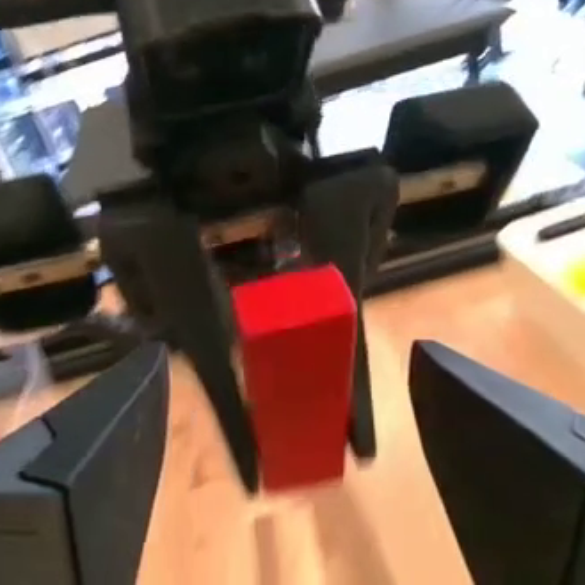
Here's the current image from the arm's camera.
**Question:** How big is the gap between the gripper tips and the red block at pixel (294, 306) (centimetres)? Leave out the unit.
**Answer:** 1.5

